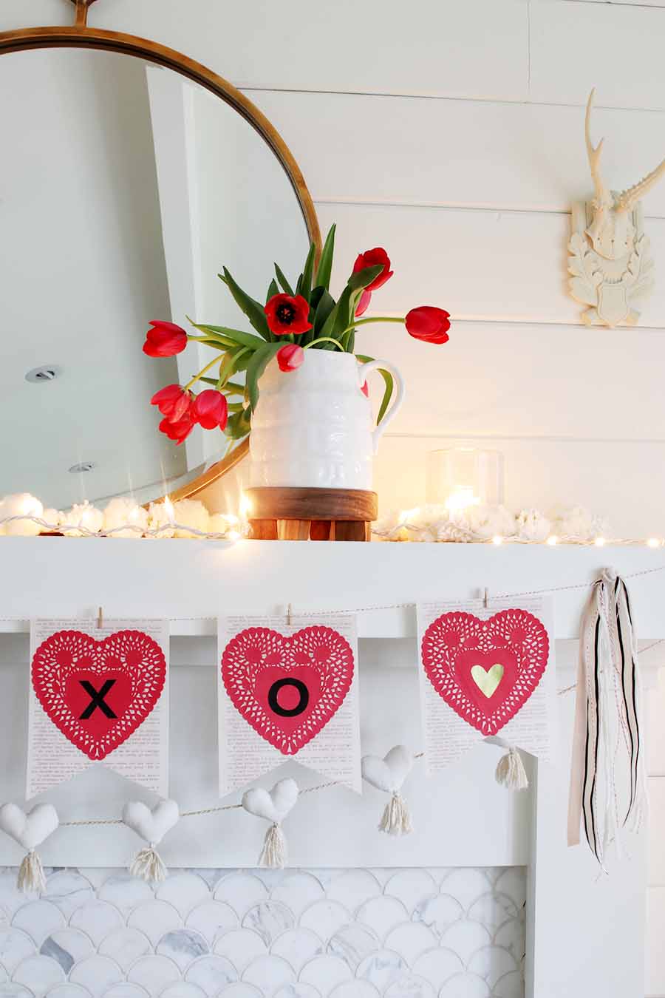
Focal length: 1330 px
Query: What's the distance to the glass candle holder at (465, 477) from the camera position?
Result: 1.61 metres
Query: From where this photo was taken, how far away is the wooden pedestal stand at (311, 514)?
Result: 1.43 metres
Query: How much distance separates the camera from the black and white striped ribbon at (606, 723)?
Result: 1.46 metres
